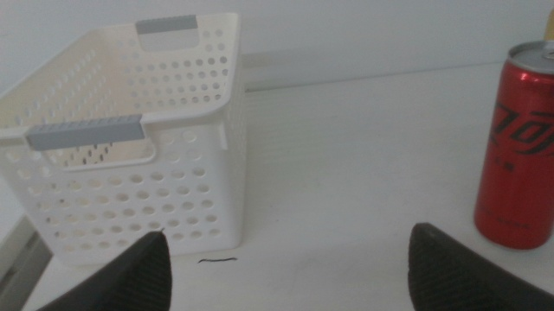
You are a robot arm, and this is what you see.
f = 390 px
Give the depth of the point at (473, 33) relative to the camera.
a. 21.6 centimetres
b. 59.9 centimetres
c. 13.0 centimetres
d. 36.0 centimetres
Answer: b
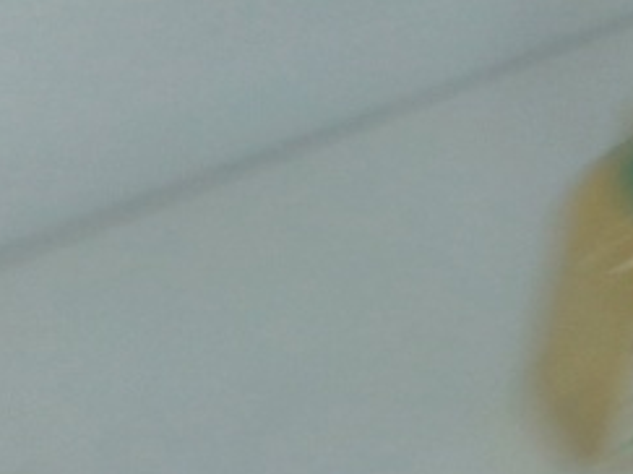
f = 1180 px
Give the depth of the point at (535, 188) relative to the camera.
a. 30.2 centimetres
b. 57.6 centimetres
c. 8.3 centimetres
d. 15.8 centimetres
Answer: b
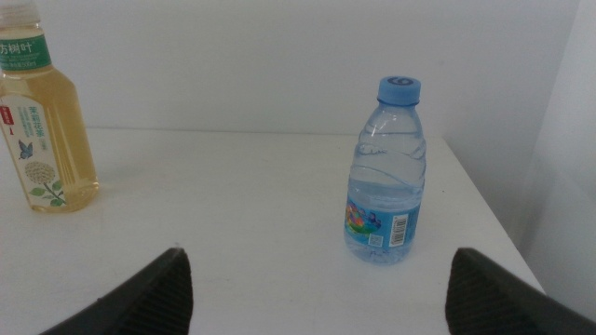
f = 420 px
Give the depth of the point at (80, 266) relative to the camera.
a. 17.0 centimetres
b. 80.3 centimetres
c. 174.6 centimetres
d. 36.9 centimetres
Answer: d
